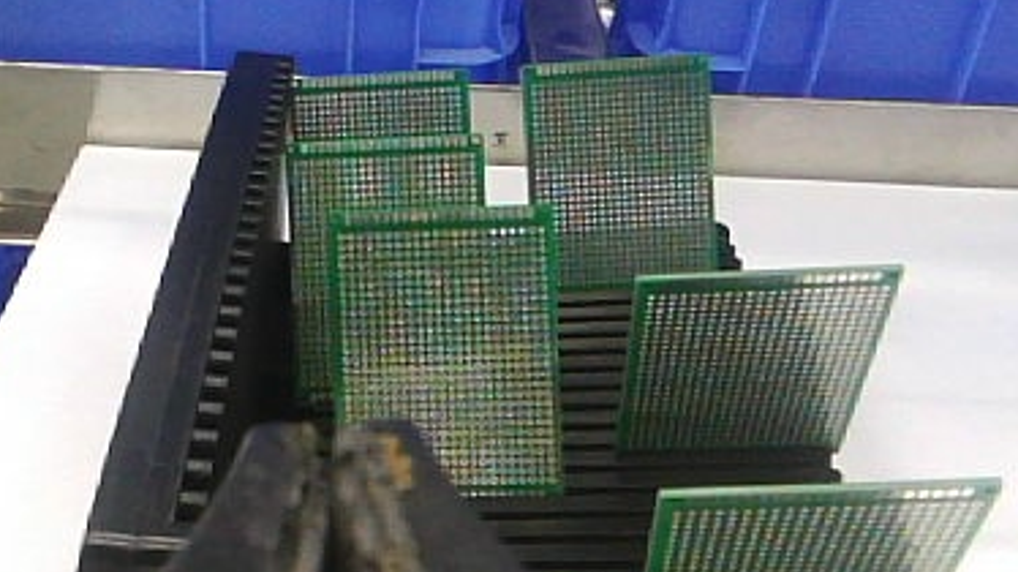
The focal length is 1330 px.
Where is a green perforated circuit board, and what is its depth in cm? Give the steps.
Location: (763, 567)
Edges: (645, 571), (958, 566)
Apparent size = sqrt((958 - 645)**2 + (571 - 566)**2) = 313 px
Physical size ~ 6.4 cm
Distance from the camera = focal length * physical size / apparent size = 1330 * 6.4 / 313 = 27.2 cm
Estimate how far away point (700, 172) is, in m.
0.438
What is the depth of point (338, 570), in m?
0.109
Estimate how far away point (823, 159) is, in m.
0.593
